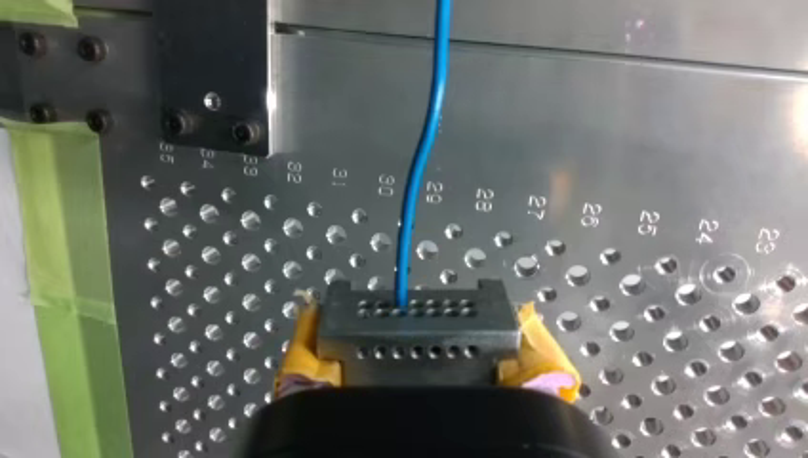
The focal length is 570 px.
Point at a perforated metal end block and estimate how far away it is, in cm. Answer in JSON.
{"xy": [433, 344], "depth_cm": 11.5}
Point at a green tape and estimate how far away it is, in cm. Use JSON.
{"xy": [58, 151], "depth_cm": 26.6}
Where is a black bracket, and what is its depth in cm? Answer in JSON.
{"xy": [212, 31], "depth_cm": 22.5}
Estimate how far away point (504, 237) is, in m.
0.227
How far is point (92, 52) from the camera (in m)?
0.244
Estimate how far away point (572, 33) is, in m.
0.196
